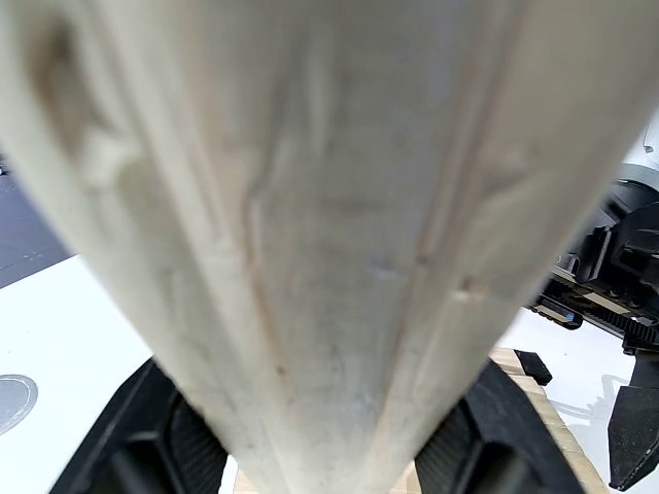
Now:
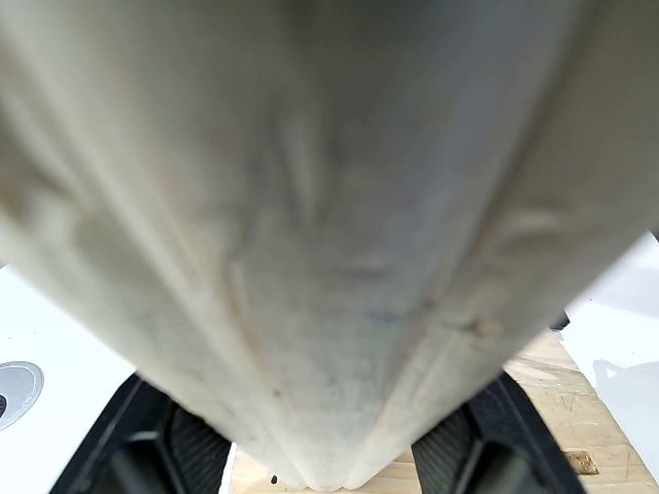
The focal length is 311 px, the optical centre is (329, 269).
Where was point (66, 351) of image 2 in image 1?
[63, 368]
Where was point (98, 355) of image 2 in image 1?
[94, 374]
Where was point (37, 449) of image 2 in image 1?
[25, 460]
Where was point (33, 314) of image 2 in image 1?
[34, 330]
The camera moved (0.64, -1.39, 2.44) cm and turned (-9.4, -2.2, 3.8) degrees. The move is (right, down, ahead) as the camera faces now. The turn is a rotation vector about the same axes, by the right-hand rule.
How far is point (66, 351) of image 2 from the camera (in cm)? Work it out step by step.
Match in image 1: (63, 368)
Lens distortion: small
With the camera's turn undone = (63, 368) rotated by (9.4, 2.2, -3.8) degrees = (98, 328)
Parallax in x = 98 - 66 = 32 px
Pixels from centre = 98 - 329 = -231 px
Depth = (focal length · move right - pixels from centre · move ahead) / parallax = (311 · 0.64 - (-231) · 2.44) / 32 = (199.04 - (-563.64)) / 32 = 762.68 / 32 = 23.8 cm
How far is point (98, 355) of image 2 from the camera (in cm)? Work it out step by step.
Match in image 1: (94, 374)
Lens distortion: small
With the camera's turn undone = (94, 374) rotated by (9.4, 2.2, -3.8) degrees = (127, 331)
Parallax in x = 127 - 98 = 29 px
Pixels from centre = 127 - 329 = -202 px
Depth = (focal length · move right - pixels from centre · move ahead) / parallax = (311 · 0.64 - (-202) · 2.44) / 29 = (199.04 - (-492.88)) / 29 = 691.92 / 29 = 23.9 cm
